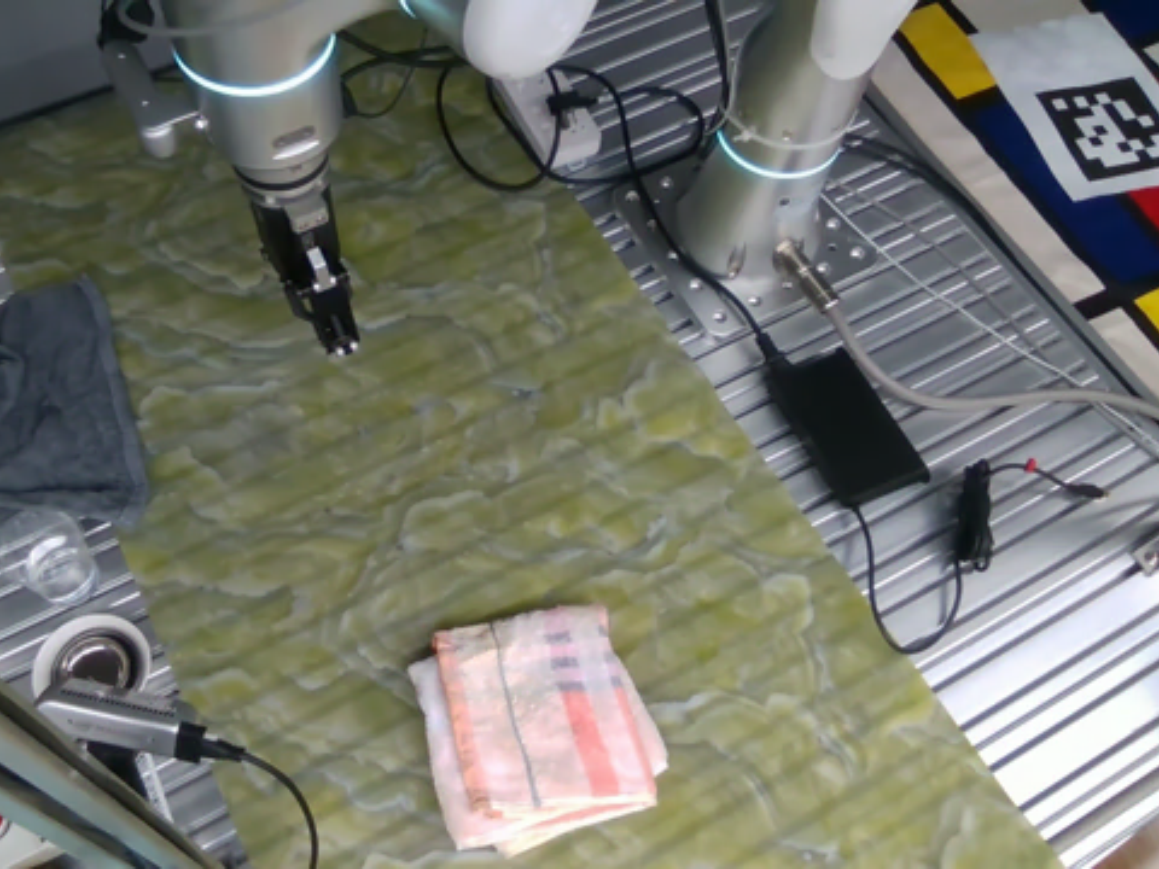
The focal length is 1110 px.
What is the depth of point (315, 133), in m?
0.732
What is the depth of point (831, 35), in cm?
91.3
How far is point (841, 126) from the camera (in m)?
1.039
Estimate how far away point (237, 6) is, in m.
0.620
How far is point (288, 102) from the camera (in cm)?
69.9
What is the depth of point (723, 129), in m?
1.096
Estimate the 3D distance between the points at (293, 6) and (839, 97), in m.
0.557
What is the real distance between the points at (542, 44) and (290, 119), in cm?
17.1
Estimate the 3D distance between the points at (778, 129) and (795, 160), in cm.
4.5
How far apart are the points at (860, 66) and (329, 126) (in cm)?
49.8
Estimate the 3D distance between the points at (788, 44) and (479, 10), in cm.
44.4
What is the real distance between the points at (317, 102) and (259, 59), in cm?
6.3
